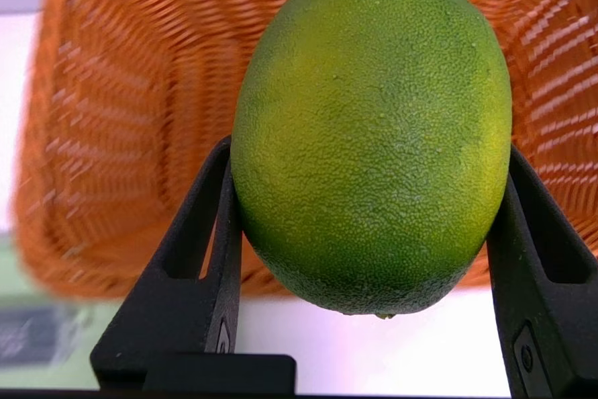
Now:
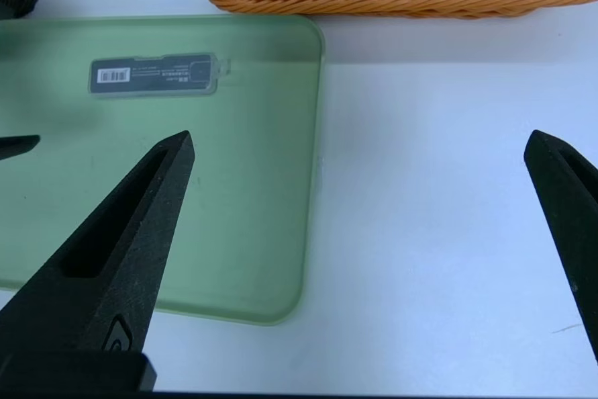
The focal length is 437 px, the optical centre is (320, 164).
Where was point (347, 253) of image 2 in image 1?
out of view
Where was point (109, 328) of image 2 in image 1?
on the gripper
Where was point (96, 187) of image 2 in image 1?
out of view
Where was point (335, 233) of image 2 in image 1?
out of view
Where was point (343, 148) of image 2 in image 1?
out of view
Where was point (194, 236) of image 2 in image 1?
out of view
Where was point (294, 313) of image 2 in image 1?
out of view
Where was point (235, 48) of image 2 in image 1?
hidden
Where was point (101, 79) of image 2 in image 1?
out of view
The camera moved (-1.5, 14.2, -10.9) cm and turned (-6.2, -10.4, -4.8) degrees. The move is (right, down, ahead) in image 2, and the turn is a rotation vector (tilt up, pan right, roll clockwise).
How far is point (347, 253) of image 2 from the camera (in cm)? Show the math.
Same point in image 1: out of view, so can't triangulate
Estimated depth ≈ 36.0 cm
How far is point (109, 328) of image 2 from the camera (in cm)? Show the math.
Same point in image 1: it moves with the camera, so can't triangulate
Estimated depth ≈ 7.0 cm
